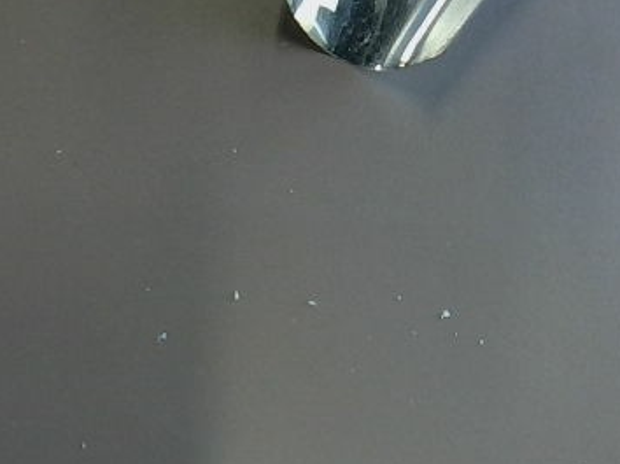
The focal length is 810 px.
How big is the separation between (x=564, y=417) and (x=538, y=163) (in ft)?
0.327

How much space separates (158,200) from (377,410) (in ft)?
0.384

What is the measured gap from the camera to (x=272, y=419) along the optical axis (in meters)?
0.311

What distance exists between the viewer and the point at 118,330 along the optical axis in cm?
31.2

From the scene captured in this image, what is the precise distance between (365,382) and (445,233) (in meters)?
0.066

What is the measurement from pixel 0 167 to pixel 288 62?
11.7 cm

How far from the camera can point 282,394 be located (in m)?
0.311

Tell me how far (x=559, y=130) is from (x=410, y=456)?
0.139 metres

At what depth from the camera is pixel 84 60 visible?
31.5 cm

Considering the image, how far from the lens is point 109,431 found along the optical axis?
0.311m

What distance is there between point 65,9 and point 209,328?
13.3cm

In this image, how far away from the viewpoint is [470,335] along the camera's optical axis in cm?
31.2

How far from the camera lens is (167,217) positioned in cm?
31.3

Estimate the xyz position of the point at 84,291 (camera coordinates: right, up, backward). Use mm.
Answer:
(-86, -23, -313)

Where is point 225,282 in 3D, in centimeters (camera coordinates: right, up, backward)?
(-3.3, -2.0, -31.3)

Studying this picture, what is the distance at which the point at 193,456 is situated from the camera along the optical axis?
0.311m

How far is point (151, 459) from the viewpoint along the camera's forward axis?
1.019ft

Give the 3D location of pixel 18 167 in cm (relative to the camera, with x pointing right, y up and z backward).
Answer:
(-11.1, 2.4, -31.4)
